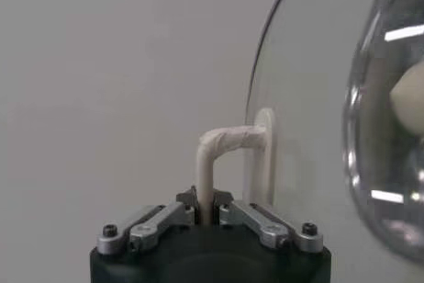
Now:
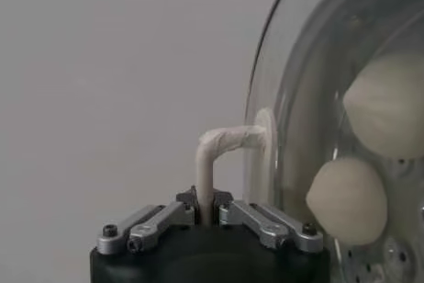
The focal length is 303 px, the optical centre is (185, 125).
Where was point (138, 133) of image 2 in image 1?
[214, 68]
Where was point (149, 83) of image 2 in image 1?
[231, 24]
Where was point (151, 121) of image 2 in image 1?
[228, 59]
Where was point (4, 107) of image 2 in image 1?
[102, 29]
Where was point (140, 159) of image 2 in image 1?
[213, 92]
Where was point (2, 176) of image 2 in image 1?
[91, 89]
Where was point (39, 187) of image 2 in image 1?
[120, 104]
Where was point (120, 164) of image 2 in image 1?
[195, 93]
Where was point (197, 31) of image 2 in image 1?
out of view
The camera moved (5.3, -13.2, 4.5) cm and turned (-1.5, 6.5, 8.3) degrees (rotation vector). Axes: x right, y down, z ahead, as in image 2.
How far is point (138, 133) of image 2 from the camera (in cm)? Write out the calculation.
In image 1: (214, 68)
Lens distortion: small
Corrected for the turn = (214, 68) rotated by (1.5, -6.5, -8.3) degrees = (171, 59)
Parallax in y = 59 − 133 = -74 px
Pixels from centre = 59 − 125 = -66 px
Depth = (focal length × move down − pixels from centre × move ahead) / parallax = (303 × (-13.2) − (-66) × 4.5) / (-74) = (-3999.6 − (-297)) / (-74) = -3702.6 / (-74) = 50.0 cm
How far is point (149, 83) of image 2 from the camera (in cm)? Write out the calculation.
In image 1: (231, 24)
Lens distortion: small
Corrected for the turn = (231, 24) rotated by (1.5, -6.5, -8.3) degrees = (181, 13)
Parallax in y = 13 − 83 = -70 px
Pixels from centre = 13 − 125 = -112 px
Depth = (focal length × move down − pixels from centre × move ahead) / parallax = (303 × (-13.2) − (-112) × 4.5) / (-70) = (-3999.6 − (-504)) / (-70) = -3495.6 / (-70) = 49.9 cm
